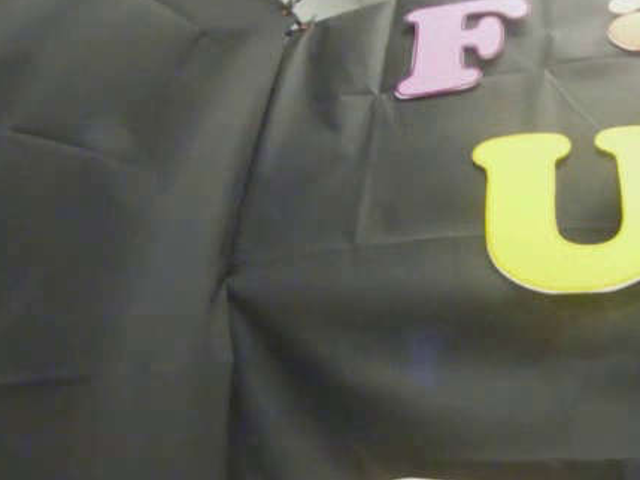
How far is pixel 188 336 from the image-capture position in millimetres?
828

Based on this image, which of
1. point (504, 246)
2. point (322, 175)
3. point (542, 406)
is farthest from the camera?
point (322, 175)

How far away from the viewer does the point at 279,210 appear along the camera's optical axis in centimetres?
100.1

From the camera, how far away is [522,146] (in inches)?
31.64

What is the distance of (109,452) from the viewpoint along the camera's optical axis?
2.124 feet

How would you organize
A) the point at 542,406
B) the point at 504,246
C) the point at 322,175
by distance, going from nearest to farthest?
1. the point at 542,406
2. the point at 504,246
3. the point at 322,175

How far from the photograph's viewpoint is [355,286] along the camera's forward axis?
86.3cm

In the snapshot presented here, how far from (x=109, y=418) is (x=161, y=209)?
40.9cm

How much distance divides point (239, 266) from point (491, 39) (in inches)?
31.21

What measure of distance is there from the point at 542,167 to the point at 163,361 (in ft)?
2.463

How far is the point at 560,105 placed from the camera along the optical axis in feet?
2.675

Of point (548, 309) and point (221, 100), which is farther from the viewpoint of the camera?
point (221, 100)

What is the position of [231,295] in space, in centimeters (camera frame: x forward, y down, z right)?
(95.5, 11.6, -18.0)

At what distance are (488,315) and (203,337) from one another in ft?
1.681

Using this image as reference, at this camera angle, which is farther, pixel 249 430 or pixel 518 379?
pixel 249 430

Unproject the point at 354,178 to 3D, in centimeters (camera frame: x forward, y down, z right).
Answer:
(96.6, -14.1, 6.3)

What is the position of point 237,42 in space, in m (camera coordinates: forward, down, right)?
(1.134, -0.579, -0.261)

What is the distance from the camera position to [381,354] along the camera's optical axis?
2.640 ft

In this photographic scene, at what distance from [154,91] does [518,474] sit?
3.501ft

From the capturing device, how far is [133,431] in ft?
2.268

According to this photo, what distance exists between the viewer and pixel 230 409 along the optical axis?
2.874 ft

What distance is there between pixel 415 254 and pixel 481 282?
0.135 m

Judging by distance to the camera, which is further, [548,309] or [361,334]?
[361,334]
